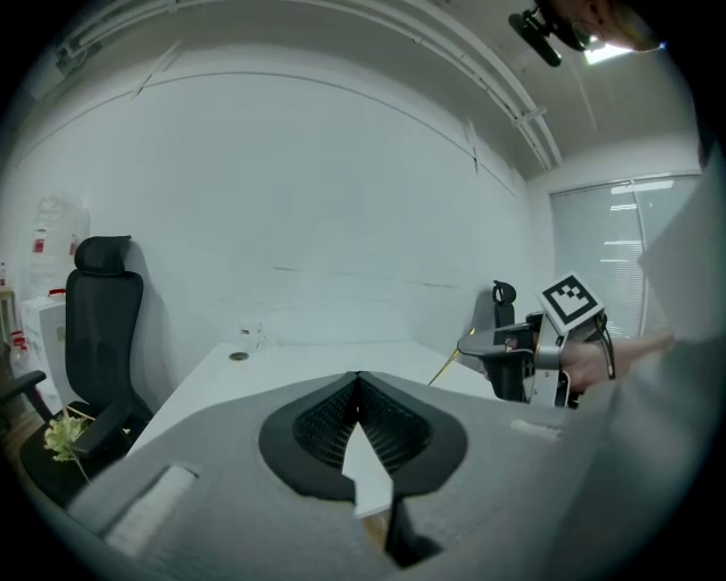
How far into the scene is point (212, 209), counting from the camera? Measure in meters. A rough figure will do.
0.51 m
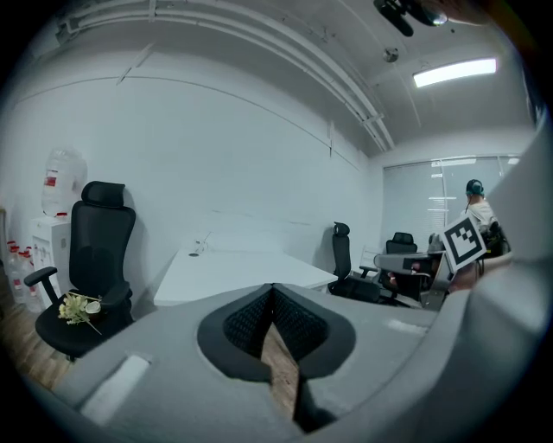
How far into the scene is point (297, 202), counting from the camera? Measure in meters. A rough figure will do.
1.34 m
